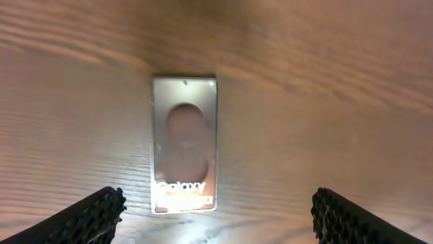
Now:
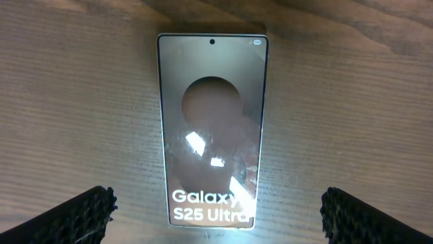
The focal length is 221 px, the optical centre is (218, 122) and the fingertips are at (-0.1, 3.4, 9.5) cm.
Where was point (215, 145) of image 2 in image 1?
[189, 148]
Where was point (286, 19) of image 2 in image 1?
[226, 71]
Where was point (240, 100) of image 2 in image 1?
[203, 118]
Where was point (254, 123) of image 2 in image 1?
[212, 132]
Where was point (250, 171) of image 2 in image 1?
[212, 165]
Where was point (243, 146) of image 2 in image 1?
[206, 148]
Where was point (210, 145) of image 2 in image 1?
[185, 148]
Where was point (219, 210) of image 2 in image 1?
[191, 195]
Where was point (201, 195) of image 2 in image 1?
[178, 185]
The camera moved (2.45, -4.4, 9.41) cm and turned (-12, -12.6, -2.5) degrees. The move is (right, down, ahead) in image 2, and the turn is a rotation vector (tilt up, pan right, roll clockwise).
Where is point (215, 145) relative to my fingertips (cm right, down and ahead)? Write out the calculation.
Match in image 1: (189, 148)
Lens distortion: small
With the camera's turn undone = (189, 148) rotated by (12, 12.6, 2.5) degrees = (238, 101)
Shift in y = 101 - 145 = -44 px
Pixels from centre = 101 - 122 = -21 px
Depth = (focal length * move down - pixels from centre * move ahead) / shift = (221 * (-4.4) - (-21) * 9.41) / (-44) = (-972.4 - (-197.61)) / (-44) = -774.79 / (-44) = 17.6 cm
Right of the camera = (x - centre x) * depth / focal length = (215 - 218) * 17.6 / 221 = -0.2 cm
Down from the camera = (y - centre y) * depth / focal length = (145 - 122) * 17.6 / 221 = 1.8 cm
From the fingertips = (right, down, depth) - fingertips = (-0.2, 1.8, 17.6) - (-0.1, 3.4, 9.5) = (-0.1, -1.6, 8.1) cm
Would closing now pinch that exact spot? no
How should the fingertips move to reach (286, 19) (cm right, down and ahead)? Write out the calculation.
Match in image 1: (226, 71)
Lens distortion: small
With the camera's turn undone = (226, 71) rotated by (12, 12.6, 2.5) degrees = (282, 18)
Shift in x = 282 - 286 = -4 px, too small to triangulate
Depth by eye ~ 15.4 cm
Right of the camera = (x - centre x) * depth / focal length = (286 - 218) * 15.4 / 221 = 4.7 cm
Down from the camera = (y - centre y) * depth / focal length = (19 - 122) * 15.4 / 221 = -7.2 cm
From the fingertips = (right, down, depth) - fingertips = (4.7, -7.2, 15.4) - (-0.1, 3.4, 9.5) = (4.8, -10.6, 5.9) cm
Would closing now pinch that exact spot? no
